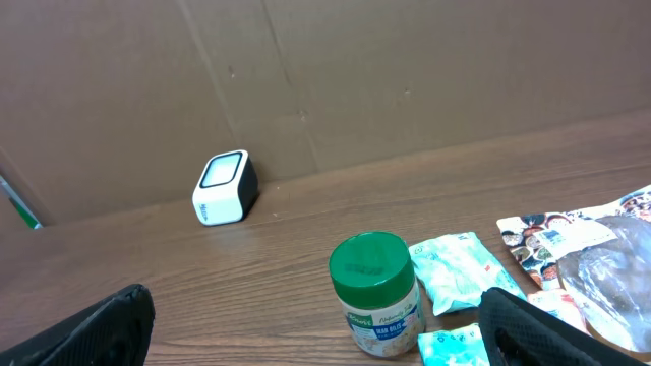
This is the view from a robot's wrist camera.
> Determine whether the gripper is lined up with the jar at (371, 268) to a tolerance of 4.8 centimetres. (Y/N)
N
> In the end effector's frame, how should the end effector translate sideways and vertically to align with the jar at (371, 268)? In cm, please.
right: 3.7, then down: 9.5
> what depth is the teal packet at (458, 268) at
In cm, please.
30.1
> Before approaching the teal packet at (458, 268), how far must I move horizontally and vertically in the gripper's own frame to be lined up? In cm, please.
right: 12.3, then down: 12.7
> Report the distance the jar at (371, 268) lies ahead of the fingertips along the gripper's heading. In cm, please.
13.1
